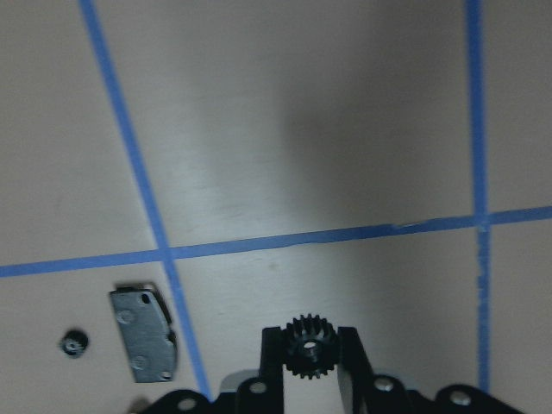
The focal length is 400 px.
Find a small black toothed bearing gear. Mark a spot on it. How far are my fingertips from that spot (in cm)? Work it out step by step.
Where the fingertips would meet: at (309, 352), depth ≈ 16.0 cm
Small black toothed bearing gear: at (73, 344), depth ≈ 33.7 cm
Ahead = object depth - fingertip depth = 33.7 - 16.0 = 17.7 cm
Right of the fingertips ≈ -18.5 cm
Down from the fingertips ≈ 5.7 cm
Total distance = √(ahead² + right² + down²) = √(17.7² + (-18.5)² + 5.7²) = 26.2 cm
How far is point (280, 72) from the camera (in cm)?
26.6
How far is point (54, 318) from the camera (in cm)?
33.8
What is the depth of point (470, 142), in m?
0.276
